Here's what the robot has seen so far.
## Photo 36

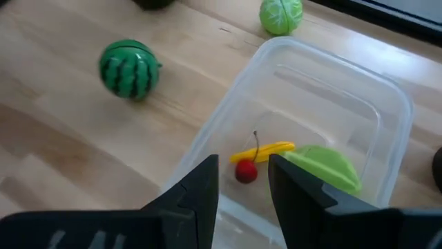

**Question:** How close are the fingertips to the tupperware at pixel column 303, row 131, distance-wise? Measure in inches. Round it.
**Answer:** 6

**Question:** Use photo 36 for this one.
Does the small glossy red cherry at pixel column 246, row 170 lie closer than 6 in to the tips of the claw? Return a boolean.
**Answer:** True

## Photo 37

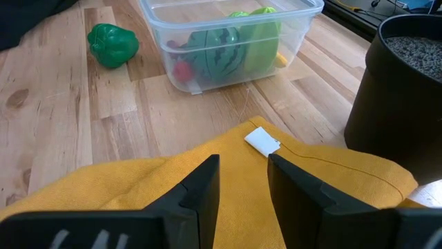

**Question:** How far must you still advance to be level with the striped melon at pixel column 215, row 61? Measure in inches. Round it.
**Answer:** 5

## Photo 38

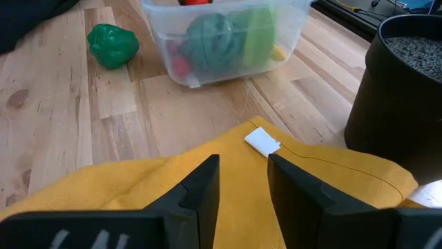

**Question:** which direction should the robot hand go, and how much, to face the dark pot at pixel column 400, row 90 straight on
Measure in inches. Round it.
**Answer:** right: 4; up: 1

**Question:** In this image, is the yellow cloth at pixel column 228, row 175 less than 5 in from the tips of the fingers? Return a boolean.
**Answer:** True

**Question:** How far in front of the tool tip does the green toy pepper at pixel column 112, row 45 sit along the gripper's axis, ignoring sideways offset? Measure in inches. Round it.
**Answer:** 7

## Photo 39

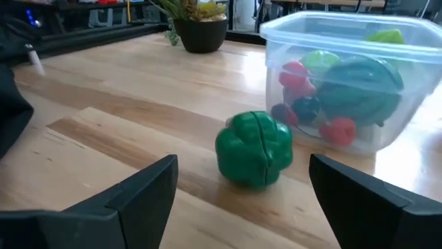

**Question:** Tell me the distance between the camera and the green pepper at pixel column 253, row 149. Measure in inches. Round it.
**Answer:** 5

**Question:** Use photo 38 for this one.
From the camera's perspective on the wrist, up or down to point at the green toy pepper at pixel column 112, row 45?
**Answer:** up

